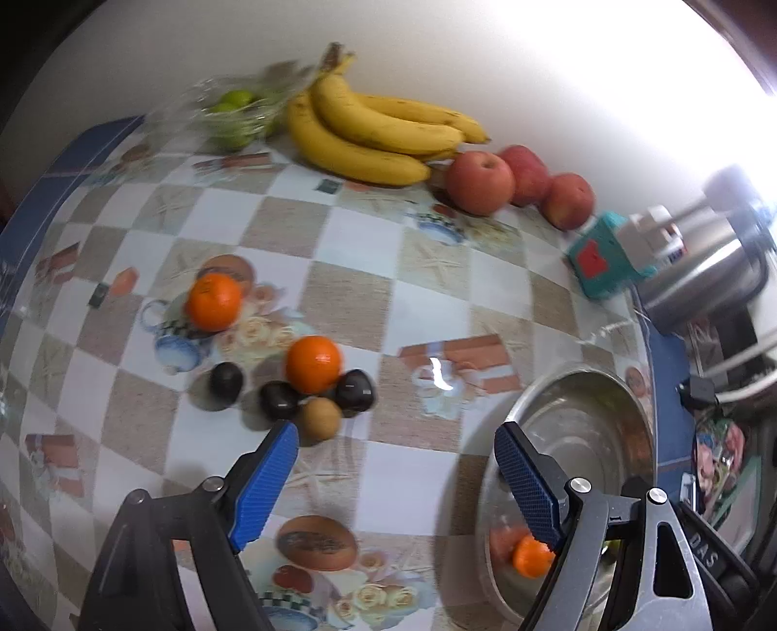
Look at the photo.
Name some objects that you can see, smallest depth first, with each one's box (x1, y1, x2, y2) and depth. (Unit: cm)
- brown round fruit: [276, 515, 358, 571], 15.3 cm
- orange fruit: [512, 534, 555, 579], 15.4 cm
- black round fruit: [209, 362, 244, 405], 15.6 cm
- orange fruit: [185, 273, 242, 332], 16.2 cm
- black round fruit: [258, 381, 302, 421], 16.3 cm
- brown round fruit: [298, 398, 342, 442], 16.4 cm
- orange fruit: [286, 336, 342, 394], 16.5 cm
- black round fruit: [333, 369, 376, 413], 17.7 cm
- yellow banana bunch: [312, 55, 464, 155], 21.6 cm
- metal bowl: [476, 364, 656, 625], 23.4 cm
- yellow banana bunch: [287, 90, 430, 186], 24.1 cm
- yellow banana bunch: [356, 94, 490, 144], 24.7 cm
- red apple: [445, 151, 515, 216], 24.9 cm
- teal box: [567, 212, 657, 300], 26.5 cm
- red apple: [499, 145, 551, 206], 28.1 cm
- red apple: [540, 173, 595, 231], 29.4 cm

